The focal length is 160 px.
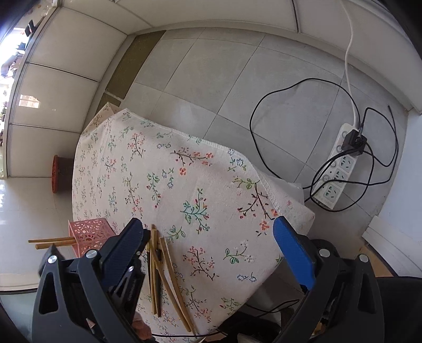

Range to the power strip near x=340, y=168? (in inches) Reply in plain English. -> The power strip near x=340, y=168 is at a depth of 11.4 inches.
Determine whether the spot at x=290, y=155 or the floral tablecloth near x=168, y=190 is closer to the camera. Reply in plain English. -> Out of the spot at x=290, y=155 and the floral tablecloth near x=168, y=190, closest to the camera is the floral tablecloth near x=168, y=190.
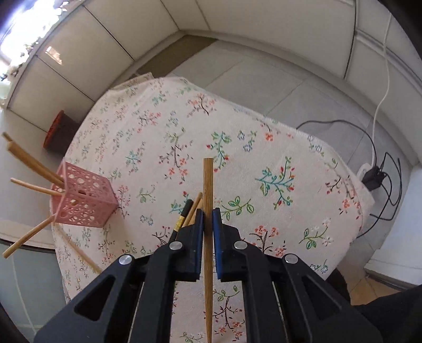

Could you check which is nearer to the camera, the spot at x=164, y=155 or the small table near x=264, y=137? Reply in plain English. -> Of the spot at x=164, y=155 and the small table near x=264, y=137, nearest the camera position is the small table near x=264, y=137.
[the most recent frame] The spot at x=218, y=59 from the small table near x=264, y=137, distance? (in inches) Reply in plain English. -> The segment joining the spot at x=218, y=59 and the small table near x=264, y=137 has a length of 27.7 inches.
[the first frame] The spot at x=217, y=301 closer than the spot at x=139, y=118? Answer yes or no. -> Yes
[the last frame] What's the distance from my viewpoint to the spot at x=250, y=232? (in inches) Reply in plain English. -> From the lens, the spot at x=250, y=232 is about 6.3 inches away.
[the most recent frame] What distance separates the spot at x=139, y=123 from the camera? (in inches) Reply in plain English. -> Judging by eye, the spot at x=139, y=123 is 11.0 inches from the camera.
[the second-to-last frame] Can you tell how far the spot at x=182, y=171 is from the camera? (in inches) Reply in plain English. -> The distance between the lens and the spot at x=182, y=171 is 8.3 inches.
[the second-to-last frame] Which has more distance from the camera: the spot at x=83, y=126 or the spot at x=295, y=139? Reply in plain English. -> Depth comparison of the spot at x=295, y=139 and the spot at x=83, y=126: the farther is the spot at x=83, y=126.
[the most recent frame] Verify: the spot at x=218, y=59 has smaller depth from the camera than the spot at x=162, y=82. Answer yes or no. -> No
